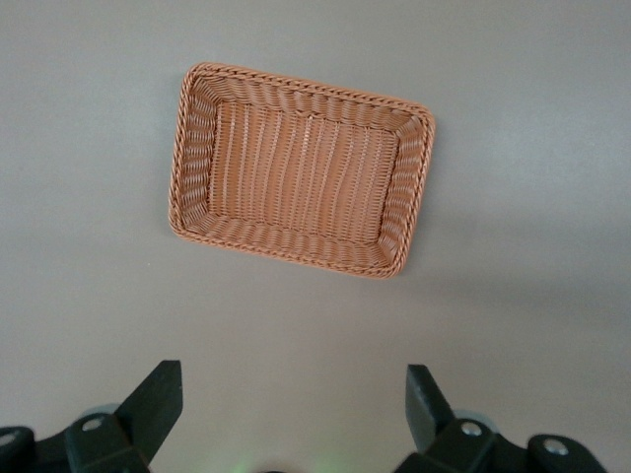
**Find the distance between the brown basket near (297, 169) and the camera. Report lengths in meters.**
About 0.58 meters.

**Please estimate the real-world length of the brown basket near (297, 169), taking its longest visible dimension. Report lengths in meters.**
Probably 0.34 meters.

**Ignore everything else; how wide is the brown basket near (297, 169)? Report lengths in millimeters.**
I'd estimate 241 millimeters.

